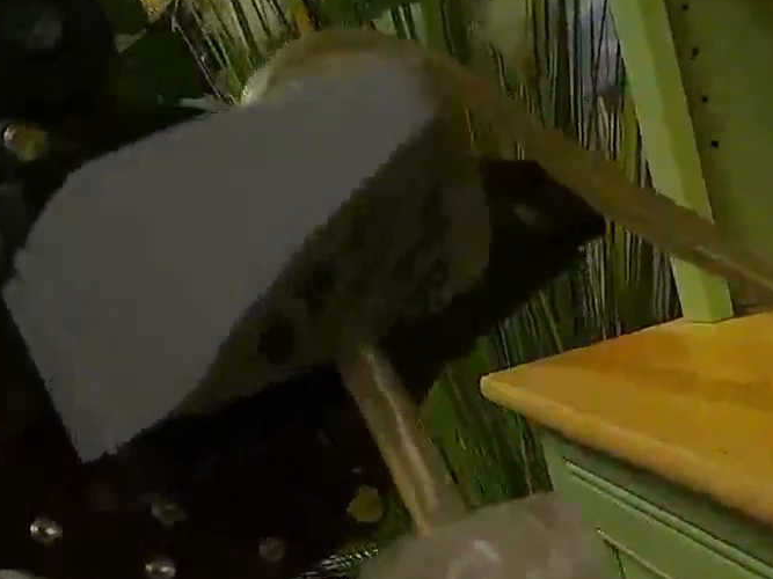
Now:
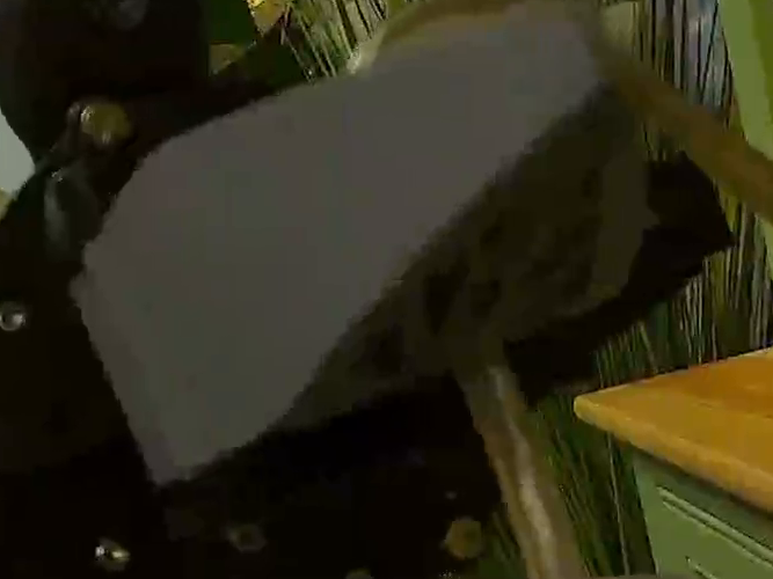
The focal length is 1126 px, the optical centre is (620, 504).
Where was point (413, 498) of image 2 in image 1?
[320, 473]
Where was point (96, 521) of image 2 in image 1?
[29, 503]
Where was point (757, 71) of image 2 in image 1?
[646, 51]
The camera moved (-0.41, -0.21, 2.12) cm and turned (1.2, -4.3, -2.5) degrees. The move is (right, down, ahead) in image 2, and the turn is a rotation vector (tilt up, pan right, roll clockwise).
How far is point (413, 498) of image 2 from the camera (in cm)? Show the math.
In image 1: (320, 473)
Lens distortion: small
Corrected for the turn = (320, 473) rotated by (-1.2, 4.3, 2.5) degrees = (410, 486)
Parallax in y = 486 - 498 = -12 px
Pixels from centre = 486 - 504 = -18 px
Depth = (focal length · move down - pixels from centre · move ahead) / parallax = (1126 · (-0.21) - (-18) · 2.12) / (-12) = (-236.46 - (-38.16)) / (-12) = -198.3 / (-12) = 16.5 cm
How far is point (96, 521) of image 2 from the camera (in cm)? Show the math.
In image 1: (29, 503)
Lens distortion: too large to triangulate
Depth ≈ 15.0 cm
